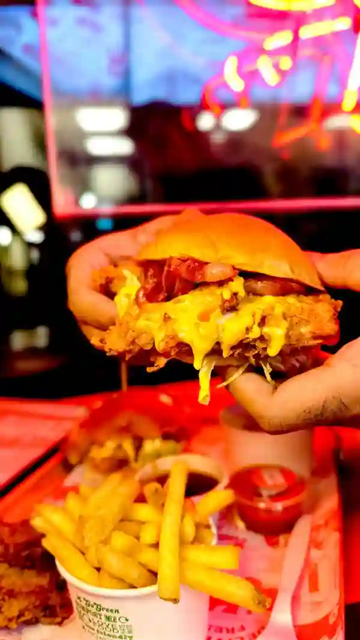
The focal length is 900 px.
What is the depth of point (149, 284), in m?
0.515
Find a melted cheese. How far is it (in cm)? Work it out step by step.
Location: (206, 318)
Endpoints: (117, 309), (287, 326)
Apparent size = sqrt((287 - 117)^2 + (326 - 309)^2) = 171 px
Physical size ≈ 8.9 cm
Distance = focal length * physical size / apparent size = 900 * 8.9 / 171 = 46.8 cm
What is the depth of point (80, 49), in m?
0.637
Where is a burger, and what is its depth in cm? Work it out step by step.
Location: (221, 300)
Endpoints: (98, 287), (340, 306)
Apparent size = sqrt((340 - 98)^2 + (306 - 287)^2) = 243 px
Physical size ≈ 13.2 cm
Distance = focal length * physical size / apparent size = 900 * 13.2 / 243 = 48.9 cm
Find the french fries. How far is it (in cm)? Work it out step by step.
Location: (144, 540)
Endpoints: (35, 510), (266, 599)
Apparent size = sqrt((266 - 35)^2 + (599 - 510)^2) = 248 px
Physical size ≈ 12.0 cm
Distance = focal length * physical size / apparent size = 900 * 12.0 / 248 = 43.5 cm
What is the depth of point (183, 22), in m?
0.623
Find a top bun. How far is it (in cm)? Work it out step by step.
Location: (233, 245)
Endpoints: (159, 232), (310, 260)
Apparent size = sqrt((310 - 159)^2 + (260 - 232)^2) = 154 px
Physical size ≈ 8.6 cm
Distance = focal length * physical size / apparent size = 900 * 8.6 / 154 = 50.3 cm
